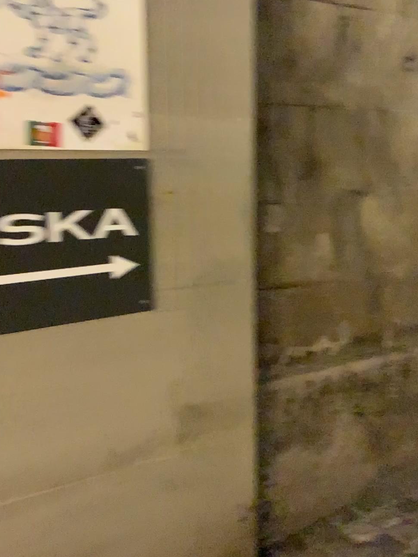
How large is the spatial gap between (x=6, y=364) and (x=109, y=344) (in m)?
0.26

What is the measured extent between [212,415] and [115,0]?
1159mm

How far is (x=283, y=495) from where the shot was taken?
2315 mm

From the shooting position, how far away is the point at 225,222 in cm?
194

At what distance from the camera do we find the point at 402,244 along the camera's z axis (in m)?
2.47

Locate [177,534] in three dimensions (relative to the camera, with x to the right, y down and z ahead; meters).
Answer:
(-0.09, 0.72, 1.99)

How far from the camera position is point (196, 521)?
6.65 feet

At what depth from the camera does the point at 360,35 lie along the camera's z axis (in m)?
2.22

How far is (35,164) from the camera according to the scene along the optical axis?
62.7 inches

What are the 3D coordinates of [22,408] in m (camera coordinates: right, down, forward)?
(-0.44, 0.31, 1.67)

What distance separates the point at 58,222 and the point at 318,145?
3.14 feet

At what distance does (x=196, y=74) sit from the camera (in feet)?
5.90

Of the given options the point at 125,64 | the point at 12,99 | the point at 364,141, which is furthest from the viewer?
the point at 364,141

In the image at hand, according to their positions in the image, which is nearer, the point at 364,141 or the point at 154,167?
the point at 154,167

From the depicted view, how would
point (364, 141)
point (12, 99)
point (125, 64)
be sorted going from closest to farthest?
1. point (12, 99)
2. point (125, 64)
3. point (364, 141)

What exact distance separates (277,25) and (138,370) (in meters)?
1.11

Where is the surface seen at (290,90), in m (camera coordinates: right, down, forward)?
(0.25, -0.59, 2.10)

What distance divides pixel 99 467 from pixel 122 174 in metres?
0.76

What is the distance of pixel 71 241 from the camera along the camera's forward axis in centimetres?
167

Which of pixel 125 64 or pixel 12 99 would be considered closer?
pixel 12 99

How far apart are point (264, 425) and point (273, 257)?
0.54 meters

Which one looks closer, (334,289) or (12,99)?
(12,99)

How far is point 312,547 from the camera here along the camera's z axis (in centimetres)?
223
